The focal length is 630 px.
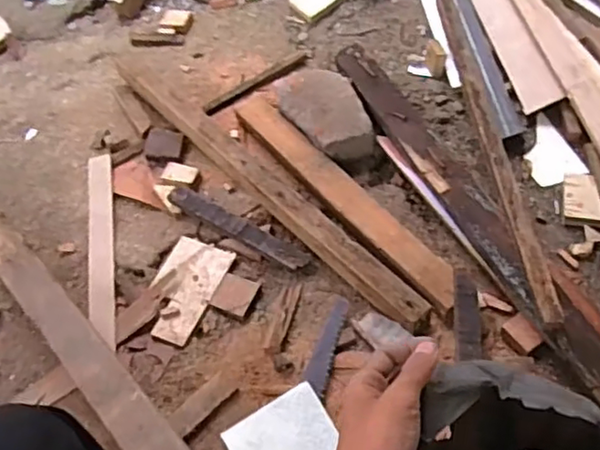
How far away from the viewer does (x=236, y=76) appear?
1.338 m

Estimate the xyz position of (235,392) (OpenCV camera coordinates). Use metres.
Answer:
(-0.088, 0.230, 0.875)

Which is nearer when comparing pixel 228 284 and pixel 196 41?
pixel 228 284

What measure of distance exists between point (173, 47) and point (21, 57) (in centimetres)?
33.5

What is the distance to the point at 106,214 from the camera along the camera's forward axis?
114.7 cm

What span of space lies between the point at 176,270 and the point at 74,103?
49.2 cm

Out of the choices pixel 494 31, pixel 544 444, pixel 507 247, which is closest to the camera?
pixel 544 444

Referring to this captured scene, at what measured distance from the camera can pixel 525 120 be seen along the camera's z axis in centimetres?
115.9

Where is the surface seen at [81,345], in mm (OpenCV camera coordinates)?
(-302, 170, 919)

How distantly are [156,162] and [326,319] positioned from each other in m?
0.467

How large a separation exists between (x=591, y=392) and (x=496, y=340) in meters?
0.156

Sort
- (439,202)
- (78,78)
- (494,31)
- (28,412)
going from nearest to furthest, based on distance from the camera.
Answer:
(28,412) → (439,202) → (494,31) → (78,78)

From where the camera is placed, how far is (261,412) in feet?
2.810

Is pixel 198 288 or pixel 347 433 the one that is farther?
pixel 198 288

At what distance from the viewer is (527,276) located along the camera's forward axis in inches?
34.03

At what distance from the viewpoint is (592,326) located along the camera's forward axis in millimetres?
840

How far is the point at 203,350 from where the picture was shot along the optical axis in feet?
3.258

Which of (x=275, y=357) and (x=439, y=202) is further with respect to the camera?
(x=439, y=202)

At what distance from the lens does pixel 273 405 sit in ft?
2.810

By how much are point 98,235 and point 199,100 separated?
1.141 feet

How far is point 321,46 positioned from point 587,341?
2.768 ft

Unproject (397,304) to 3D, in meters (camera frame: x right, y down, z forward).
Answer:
(0.143, 0.116, 0.906)

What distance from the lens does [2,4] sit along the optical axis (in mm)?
1590
